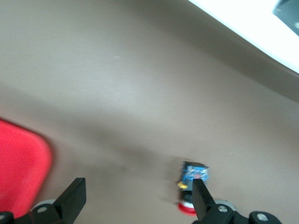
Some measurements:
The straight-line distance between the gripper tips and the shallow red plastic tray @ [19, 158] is 19.9 cm.
